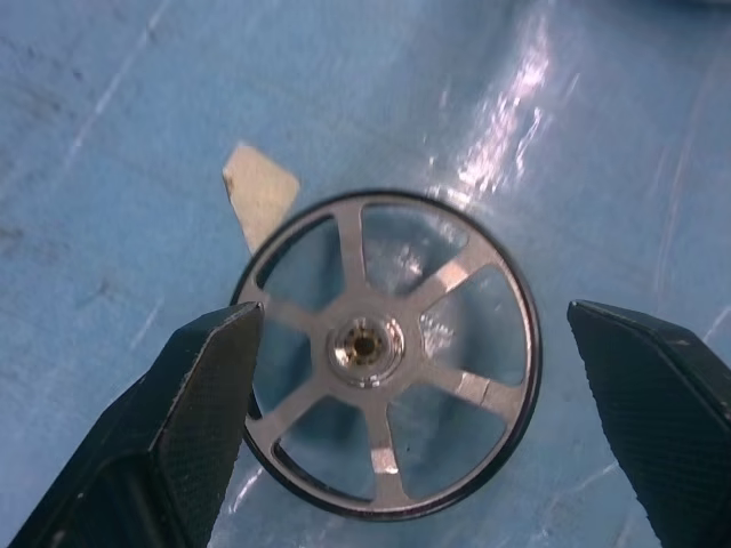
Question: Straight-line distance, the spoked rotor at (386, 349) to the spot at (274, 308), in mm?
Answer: 37 millimetres

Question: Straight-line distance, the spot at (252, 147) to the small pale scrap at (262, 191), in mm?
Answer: 15 millimetres

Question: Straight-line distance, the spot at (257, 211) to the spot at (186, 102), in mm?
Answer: 45 millimetres

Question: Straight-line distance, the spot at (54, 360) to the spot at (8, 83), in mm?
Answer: 96 millimetres

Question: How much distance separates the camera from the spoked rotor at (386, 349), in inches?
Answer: 5 inches

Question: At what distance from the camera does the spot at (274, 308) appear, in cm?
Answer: 14 centimetres

